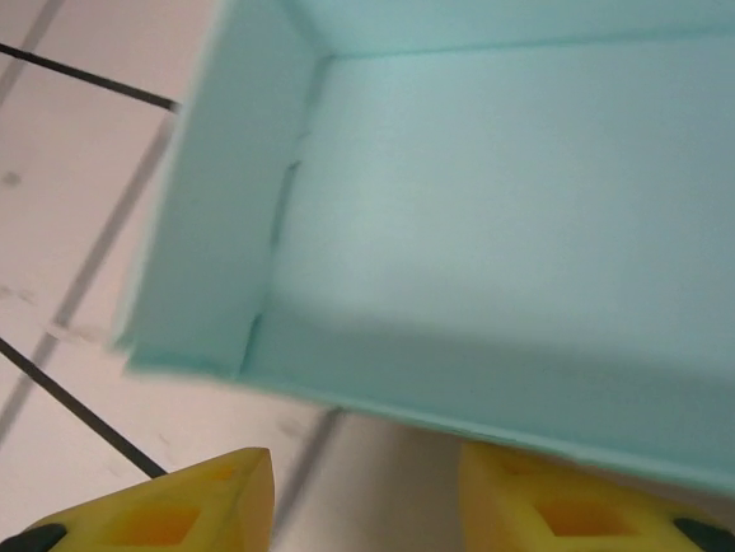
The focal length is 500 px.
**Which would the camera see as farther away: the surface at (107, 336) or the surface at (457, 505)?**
the surface at (107, 336)

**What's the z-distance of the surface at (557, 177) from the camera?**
4.8 inches

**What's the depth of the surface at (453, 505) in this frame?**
4.3 inches

